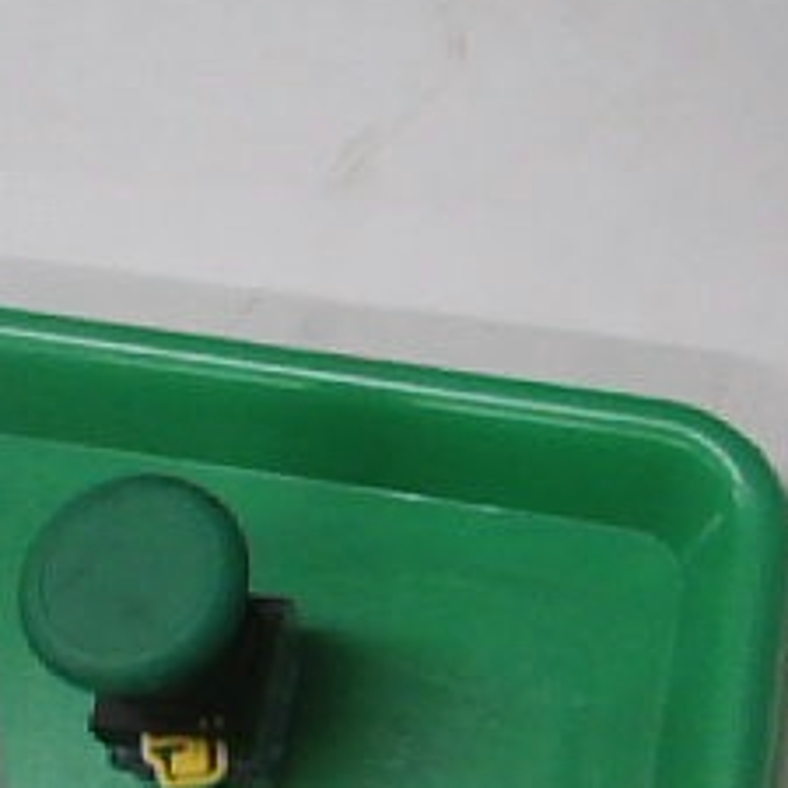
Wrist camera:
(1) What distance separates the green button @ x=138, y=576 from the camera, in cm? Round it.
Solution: 29 cm
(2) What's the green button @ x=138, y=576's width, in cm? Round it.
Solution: 4 cm
